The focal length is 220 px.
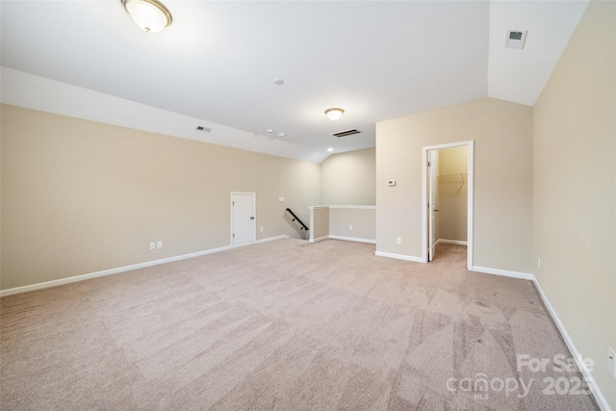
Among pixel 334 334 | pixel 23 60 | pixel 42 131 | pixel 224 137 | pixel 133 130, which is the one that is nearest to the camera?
pixel 334 334

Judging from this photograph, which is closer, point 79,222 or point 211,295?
point 211,295

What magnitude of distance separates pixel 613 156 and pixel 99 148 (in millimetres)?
5826

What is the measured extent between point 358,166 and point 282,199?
286 centimetres

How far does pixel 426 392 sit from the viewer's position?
1.40 m

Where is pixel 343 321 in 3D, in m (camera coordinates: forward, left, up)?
(2.24, -0.36, -1.19)

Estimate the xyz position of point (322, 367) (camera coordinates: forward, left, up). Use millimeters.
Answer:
(1627, -112, -1213)

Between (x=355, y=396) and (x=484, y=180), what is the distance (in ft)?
12.1

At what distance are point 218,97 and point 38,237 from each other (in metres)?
3.31

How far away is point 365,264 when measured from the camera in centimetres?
408

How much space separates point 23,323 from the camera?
2.25m

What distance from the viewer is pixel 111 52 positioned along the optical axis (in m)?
2.34

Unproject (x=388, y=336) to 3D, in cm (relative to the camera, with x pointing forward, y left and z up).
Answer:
(198, -73, -119)

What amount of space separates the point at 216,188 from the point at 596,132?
18.6 ft

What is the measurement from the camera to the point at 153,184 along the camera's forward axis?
4.25 meters

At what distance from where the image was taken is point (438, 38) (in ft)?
7.07

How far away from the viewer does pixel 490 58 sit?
246 cm

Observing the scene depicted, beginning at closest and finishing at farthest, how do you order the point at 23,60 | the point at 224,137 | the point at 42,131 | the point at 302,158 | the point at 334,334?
the point at 334,334 → the point at 23,60 → the point at 42,131 → the point at 224,137 → the point at 302,158

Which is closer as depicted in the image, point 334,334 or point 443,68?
point 334,334

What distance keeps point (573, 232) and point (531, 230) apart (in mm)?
1747

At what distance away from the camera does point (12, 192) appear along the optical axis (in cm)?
295

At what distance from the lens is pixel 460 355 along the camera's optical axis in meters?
1.73

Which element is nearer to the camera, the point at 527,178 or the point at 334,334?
the point at 334,334
